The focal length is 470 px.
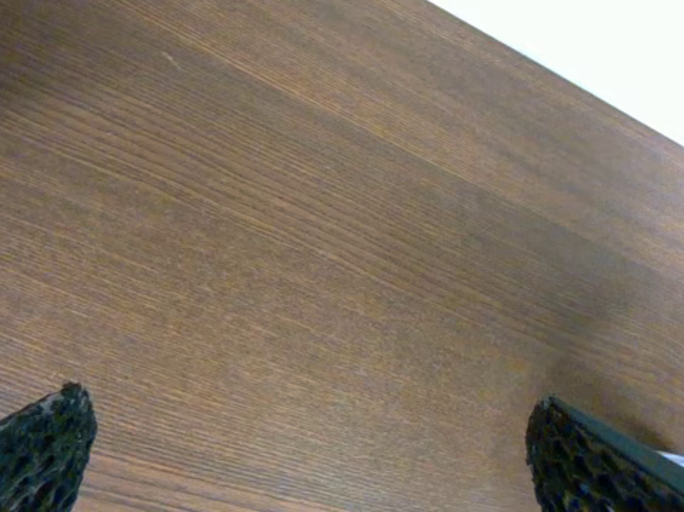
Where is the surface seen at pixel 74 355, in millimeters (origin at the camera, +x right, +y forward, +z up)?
(-140, 235, -52)

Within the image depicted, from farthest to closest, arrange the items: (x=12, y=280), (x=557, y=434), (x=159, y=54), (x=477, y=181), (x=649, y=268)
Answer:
(x=649, y=268) → (x=477, y=181) → (x=159, y=54) → (x=12, y=280) → (x=557, y=434)

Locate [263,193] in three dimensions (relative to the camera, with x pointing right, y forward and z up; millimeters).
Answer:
(-51, 298, 41)

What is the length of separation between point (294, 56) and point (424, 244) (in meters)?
0.165

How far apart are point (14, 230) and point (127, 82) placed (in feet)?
0.372

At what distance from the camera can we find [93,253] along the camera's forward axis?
251mm

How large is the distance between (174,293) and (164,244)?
0.030 metres

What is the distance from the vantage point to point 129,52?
289 millimetres

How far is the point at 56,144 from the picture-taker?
0.849 feet

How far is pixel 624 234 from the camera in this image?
0.408 m

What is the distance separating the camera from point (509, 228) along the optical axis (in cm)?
36.3

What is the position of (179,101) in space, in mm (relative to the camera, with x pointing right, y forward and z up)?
(-105, 293, 99)

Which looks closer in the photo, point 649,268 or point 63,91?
point 63,91

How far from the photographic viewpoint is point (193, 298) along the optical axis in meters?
0.265

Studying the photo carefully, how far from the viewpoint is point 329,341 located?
11.32 inches

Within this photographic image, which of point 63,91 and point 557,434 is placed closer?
point 557,434

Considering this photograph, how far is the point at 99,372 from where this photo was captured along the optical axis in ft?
0.779

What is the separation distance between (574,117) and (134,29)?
14.50 inches

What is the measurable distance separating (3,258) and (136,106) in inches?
4.63

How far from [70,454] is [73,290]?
0.186 meters

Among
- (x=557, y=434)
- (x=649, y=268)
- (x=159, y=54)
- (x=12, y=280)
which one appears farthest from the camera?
(x=649, y=268)

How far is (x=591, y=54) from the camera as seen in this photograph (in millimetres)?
412

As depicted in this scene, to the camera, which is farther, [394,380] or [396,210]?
[396,210]
